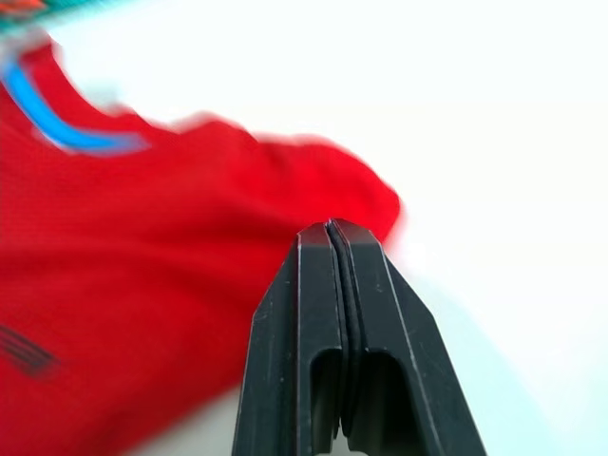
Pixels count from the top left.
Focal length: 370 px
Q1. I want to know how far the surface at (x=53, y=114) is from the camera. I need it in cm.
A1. Looks like 19 cm.

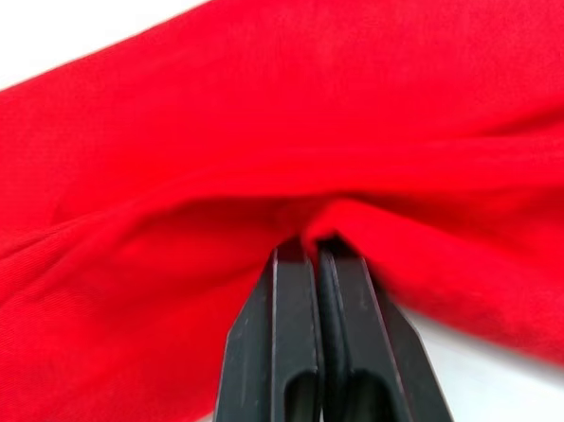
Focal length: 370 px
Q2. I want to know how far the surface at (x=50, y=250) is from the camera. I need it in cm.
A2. Looks like 10 cm.

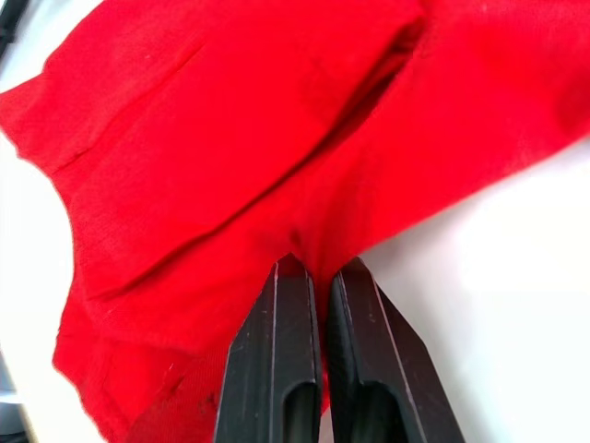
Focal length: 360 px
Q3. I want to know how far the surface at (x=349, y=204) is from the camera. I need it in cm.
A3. Looks like 8 cm.

